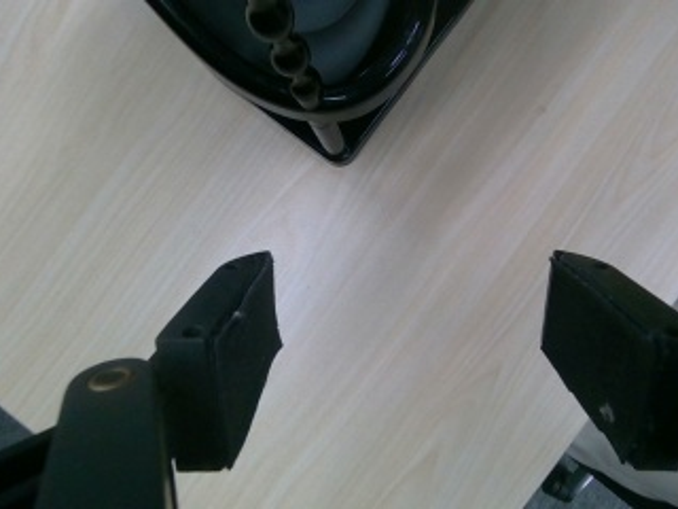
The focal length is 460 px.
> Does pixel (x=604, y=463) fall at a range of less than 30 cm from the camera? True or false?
False
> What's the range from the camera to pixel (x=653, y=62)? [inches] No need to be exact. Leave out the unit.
12
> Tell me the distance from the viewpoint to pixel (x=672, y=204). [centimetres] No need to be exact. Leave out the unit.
30
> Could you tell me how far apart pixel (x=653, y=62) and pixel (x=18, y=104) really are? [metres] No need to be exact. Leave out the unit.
0.46
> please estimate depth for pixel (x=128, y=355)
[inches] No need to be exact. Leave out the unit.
14
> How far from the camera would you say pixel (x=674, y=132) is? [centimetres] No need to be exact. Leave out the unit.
30
